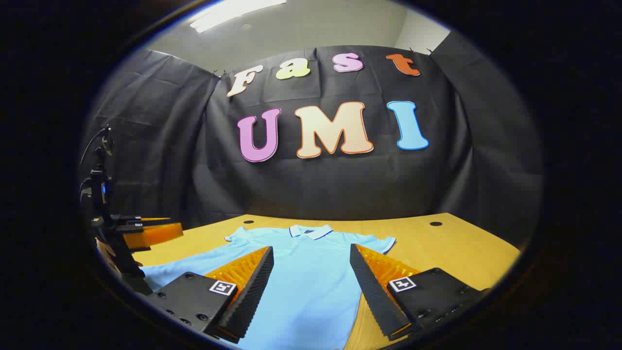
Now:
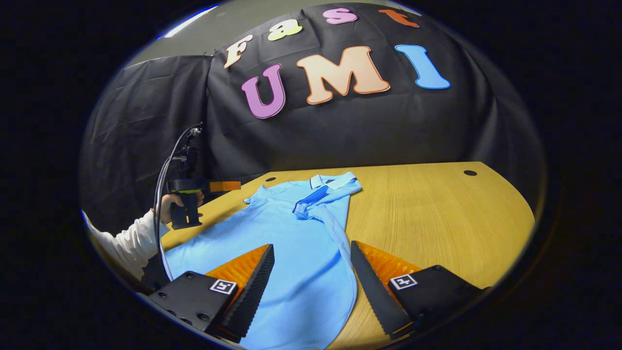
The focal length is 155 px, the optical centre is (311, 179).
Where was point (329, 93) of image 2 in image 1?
[318, 149]
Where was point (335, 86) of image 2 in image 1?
[324, 142]
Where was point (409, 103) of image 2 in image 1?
[387, 165]
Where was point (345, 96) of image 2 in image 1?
[332, 154]
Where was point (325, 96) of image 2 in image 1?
[314, 152]
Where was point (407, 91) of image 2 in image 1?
[388, 152]
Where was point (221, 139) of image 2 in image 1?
[205, 171]
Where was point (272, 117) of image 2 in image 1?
[261, 162]
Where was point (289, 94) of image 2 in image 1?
[281, 143]
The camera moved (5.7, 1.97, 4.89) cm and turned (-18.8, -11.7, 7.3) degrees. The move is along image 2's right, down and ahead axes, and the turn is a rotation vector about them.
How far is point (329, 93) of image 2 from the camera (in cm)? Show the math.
In image 1: (318, 149)
Lens distortion: too large to triangulate
Estimated depth: about 56.8 cm
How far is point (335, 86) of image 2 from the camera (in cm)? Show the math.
In image 1: (324, 142)
Lens distortion: too large to triangulate
Estimated depth: about 54.5 cm
